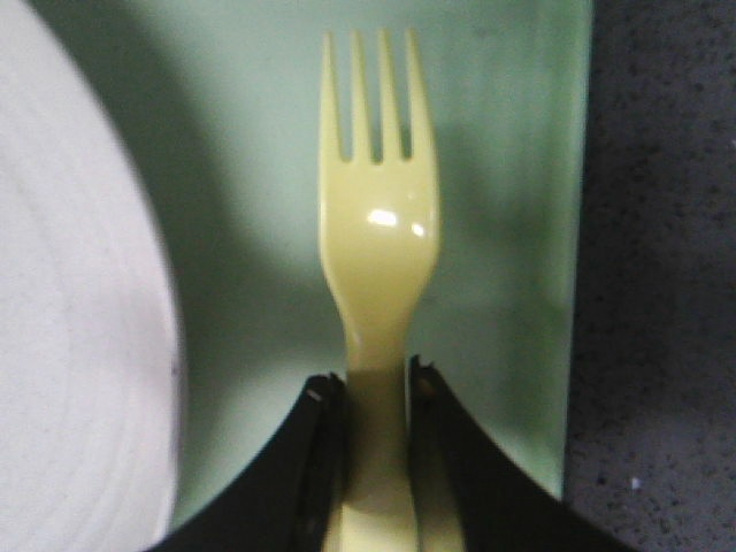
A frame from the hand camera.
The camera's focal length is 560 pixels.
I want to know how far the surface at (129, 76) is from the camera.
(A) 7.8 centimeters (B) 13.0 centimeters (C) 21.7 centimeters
B

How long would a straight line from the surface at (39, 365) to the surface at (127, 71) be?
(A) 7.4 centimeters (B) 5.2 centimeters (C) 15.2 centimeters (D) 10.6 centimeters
A

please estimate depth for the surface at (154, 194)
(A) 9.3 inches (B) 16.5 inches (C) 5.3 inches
C

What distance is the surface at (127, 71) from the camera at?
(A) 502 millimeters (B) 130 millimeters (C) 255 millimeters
B

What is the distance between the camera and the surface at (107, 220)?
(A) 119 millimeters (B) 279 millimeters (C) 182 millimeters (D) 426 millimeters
A

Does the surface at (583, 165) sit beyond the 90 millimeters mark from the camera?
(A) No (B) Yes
B

